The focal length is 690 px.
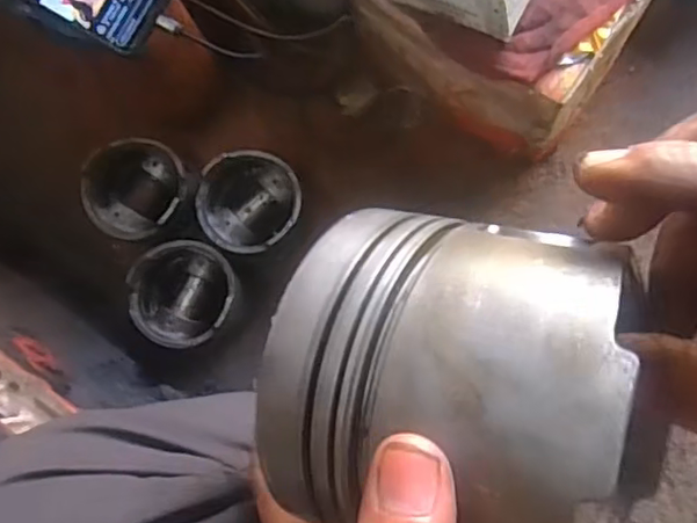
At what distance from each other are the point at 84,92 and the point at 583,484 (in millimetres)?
794

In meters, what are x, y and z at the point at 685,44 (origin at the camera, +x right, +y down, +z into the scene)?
(0.349, -0.224, 0.686)

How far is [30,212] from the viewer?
2.318 ft

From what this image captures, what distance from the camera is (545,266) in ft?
0.519

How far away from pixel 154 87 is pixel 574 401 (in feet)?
1.997

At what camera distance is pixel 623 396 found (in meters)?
0.133

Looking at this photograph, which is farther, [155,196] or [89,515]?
[155,196]

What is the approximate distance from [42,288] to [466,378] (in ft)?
1.916

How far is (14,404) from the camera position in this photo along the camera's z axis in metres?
0.498

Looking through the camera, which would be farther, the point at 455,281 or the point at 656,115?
the point at 656,115

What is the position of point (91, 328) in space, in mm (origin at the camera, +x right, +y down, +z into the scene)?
(-225, 58, 630)

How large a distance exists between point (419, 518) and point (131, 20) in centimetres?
48.6

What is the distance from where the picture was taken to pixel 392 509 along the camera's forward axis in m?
0.143

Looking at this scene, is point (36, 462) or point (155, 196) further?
point (155, 196)

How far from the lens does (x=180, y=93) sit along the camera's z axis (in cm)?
68.4

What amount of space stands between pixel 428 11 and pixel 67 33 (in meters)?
0.276

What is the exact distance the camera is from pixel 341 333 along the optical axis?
16.8 cm

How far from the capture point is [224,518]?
228 mm

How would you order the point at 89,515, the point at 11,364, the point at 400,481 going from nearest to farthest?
the point at 400,481 < the point at 89,515 < the point at 11,364

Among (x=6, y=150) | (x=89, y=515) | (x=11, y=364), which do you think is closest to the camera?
(x=89, y=515)

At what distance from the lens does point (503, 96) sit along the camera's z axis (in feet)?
1.825

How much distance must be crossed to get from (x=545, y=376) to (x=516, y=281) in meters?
0.025

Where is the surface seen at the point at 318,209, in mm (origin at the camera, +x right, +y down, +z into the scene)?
(-30, -53, 708)
